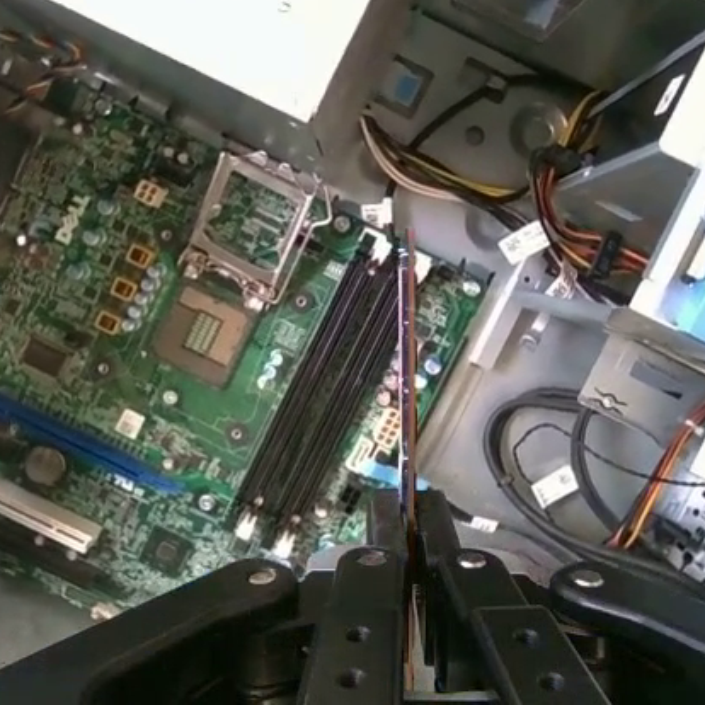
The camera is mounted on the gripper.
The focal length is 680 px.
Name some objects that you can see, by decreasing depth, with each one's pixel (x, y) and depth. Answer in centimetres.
- black cable: [550, 79]; 33.7 cm
- black cable: [588, 489]; 32.2 cm

